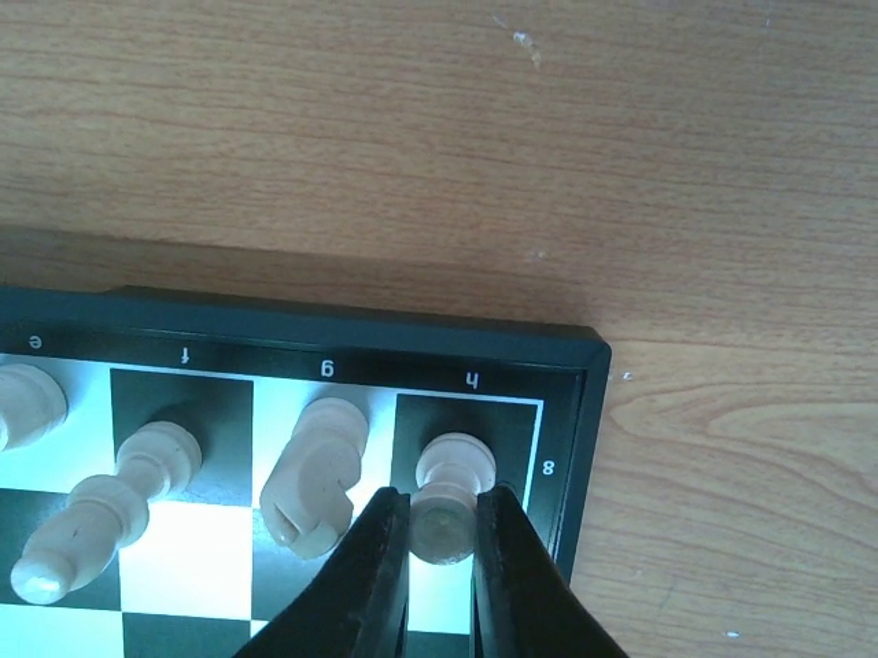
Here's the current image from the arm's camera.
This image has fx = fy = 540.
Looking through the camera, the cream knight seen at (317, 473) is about 0.09 meters away.
